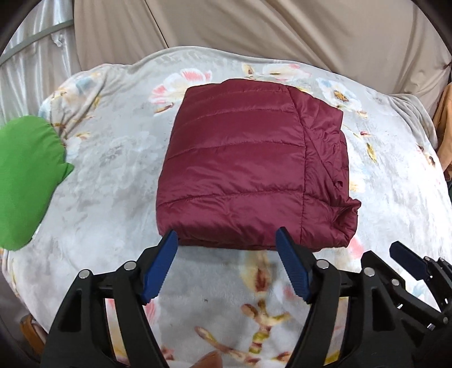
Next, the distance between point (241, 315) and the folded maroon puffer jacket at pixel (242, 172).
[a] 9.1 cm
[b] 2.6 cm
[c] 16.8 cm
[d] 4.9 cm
c
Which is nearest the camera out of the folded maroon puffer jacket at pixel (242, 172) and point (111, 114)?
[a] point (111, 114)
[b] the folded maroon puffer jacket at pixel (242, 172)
b
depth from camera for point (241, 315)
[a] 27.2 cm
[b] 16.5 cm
b
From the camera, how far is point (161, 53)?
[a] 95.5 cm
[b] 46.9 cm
b
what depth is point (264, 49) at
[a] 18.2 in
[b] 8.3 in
a
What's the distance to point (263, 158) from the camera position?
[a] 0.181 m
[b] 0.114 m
a
